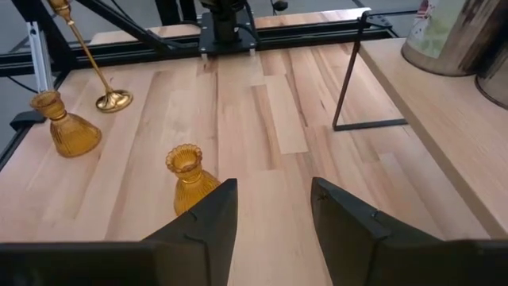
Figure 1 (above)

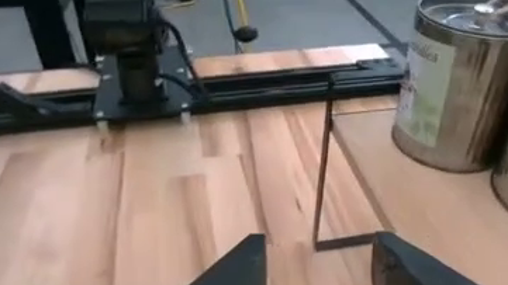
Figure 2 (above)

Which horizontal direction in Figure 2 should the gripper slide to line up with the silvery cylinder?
Right.

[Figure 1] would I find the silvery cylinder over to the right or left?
Right.

